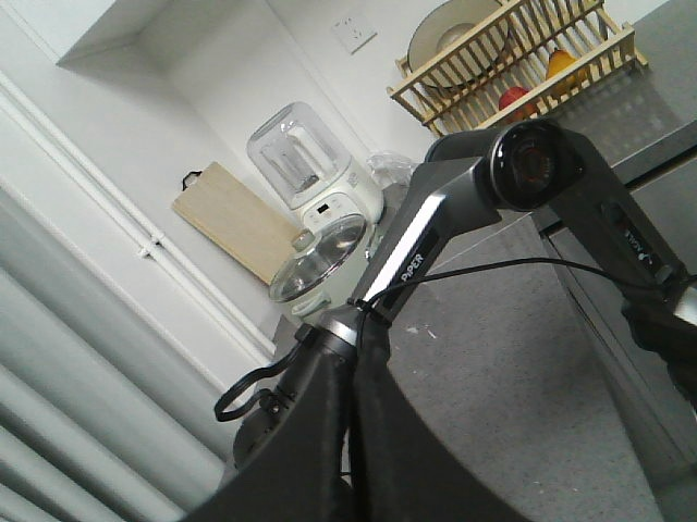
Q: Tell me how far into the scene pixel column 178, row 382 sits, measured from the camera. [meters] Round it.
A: Roughly 0.92 m from the viewpoint.
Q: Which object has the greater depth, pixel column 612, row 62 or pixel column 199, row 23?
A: Pixel column 199, row 23, I'd say.
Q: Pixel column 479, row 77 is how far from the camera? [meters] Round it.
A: I'd estimate 1.18 m.
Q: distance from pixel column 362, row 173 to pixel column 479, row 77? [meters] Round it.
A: Somewhere around 0.35 m.
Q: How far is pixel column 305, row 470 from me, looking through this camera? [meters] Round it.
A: Roughly 0.07 m from the viewpoint.
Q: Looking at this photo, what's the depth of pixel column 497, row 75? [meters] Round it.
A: Approximately 1.17 m.
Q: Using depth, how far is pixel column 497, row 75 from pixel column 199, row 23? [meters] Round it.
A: roughly 0.73 m
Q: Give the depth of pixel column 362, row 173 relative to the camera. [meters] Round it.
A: Approximately 1.31 m.
